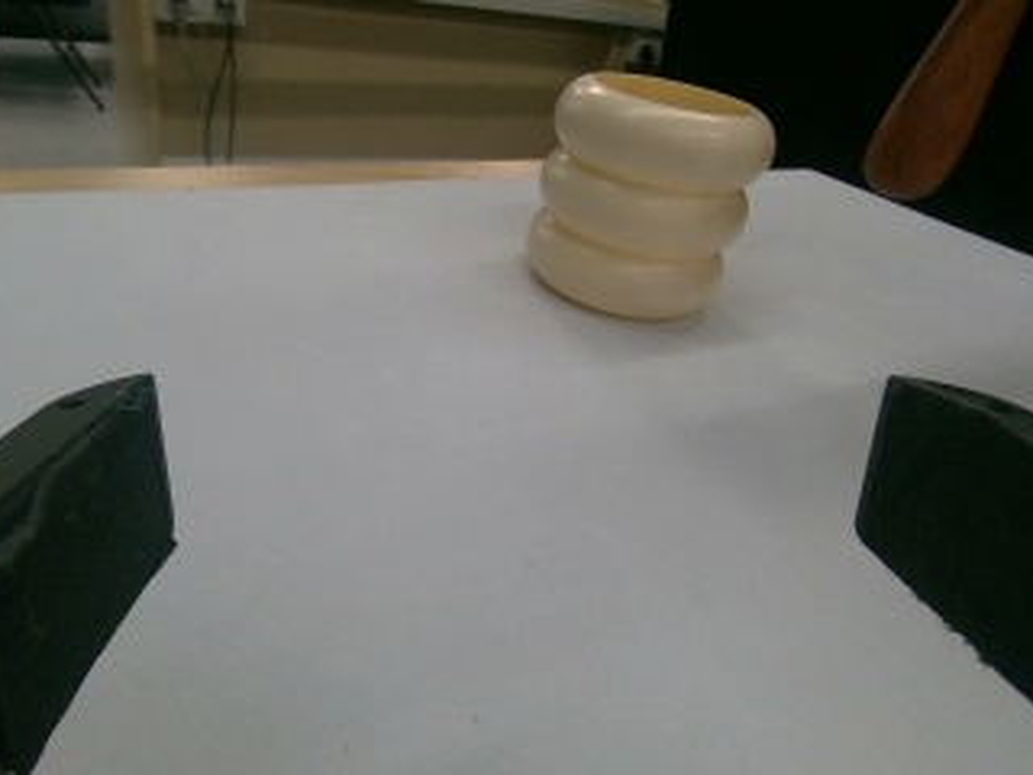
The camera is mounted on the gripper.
Set the gripper width for the cup near (653, 195): how wide is it? No need to be exact.
10 centimetres
Say the depth of the brush handle near (940, 98). No need to be exact.
25 centimetres
distance from the cup near (653, 195) to the brush handle near (940, 98)? No need to be exact.
11 centimetres
